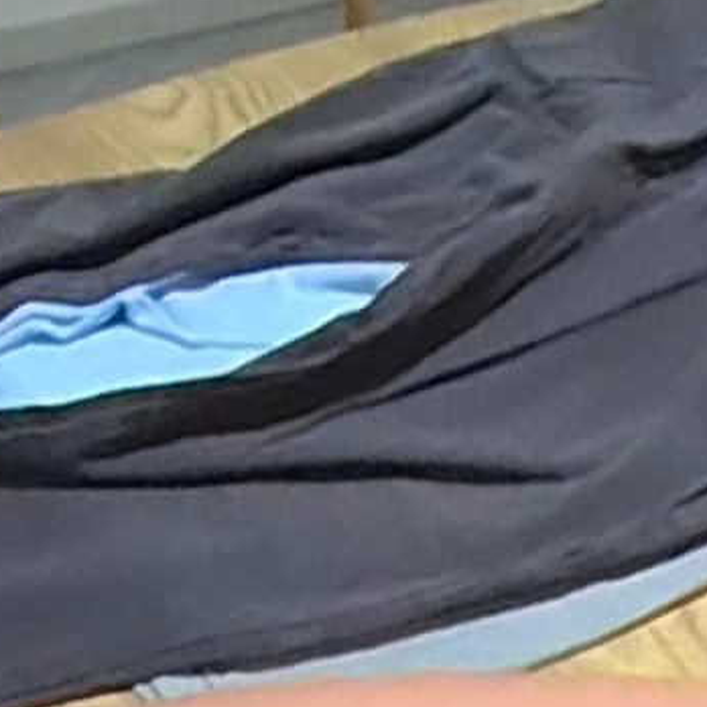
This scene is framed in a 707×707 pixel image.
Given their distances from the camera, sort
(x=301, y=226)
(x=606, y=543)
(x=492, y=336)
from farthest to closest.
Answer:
(x=301, y=226), (x=492, y=336), (x=606, y=543)

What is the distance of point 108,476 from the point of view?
1.875ft

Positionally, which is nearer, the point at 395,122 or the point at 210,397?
the point at 210,397

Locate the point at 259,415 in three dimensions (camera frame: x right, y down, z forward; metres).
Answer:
(-0.036, 0.024, 0.585)

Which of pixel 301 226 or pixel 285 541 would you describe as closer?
pixel 285 541

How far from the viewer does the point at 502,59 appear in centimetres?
81.0

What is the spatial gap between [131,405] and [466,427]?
131mm

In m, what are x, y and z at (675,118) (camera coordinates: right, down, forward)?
(0.152, -0.110, 0.723)

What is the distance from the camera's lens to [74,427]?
1.871 ft

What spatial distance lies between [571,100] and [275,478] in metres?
0.302

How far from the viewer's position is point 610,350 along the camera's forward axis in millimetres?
637

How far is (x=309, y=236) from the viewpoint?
0.696m

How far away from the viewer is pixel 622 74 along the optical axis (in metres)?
0.782

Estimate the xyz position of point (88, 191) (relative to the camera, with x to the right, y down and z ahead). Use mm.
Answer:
(-126, -76, 734)

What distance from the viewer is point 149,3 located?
222.6cm

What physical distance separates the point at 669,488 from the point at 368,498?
11.4 cm

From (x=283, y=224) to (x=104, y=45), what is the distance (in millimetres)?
1656

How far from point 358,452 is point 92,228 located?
0.196 metres

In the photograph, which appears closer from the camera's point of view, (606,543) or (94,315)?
(606,543)

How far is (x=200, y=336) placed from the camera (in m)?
0.669

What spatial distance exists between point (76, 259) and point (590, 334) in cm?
23.6

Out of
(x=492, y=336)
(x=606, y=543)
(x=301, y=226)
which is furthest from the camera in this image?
(x=301, y=226)

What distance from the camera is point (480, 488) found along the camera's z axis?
575 millimetres
